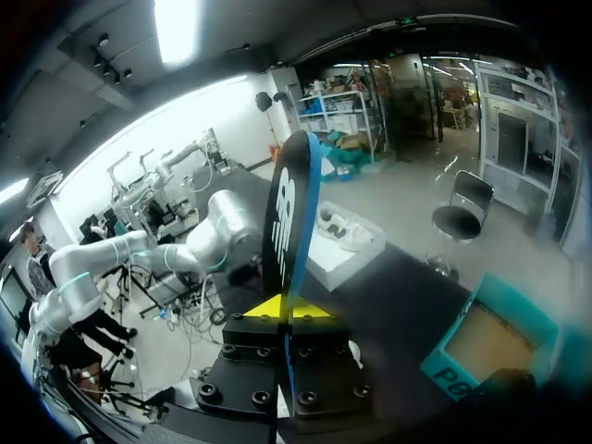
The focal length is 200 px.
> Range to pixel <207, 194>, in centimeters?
196.9 centimeters
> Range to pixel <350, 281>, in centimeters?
64.9 centimeters
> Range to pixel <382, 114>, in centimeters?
277.3 centimeters
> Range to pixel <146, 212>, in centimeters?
329.3 centimeters
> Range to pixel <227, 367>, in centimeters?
5.9 centimeters
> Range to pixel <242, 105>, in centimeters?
407.9 centimeters
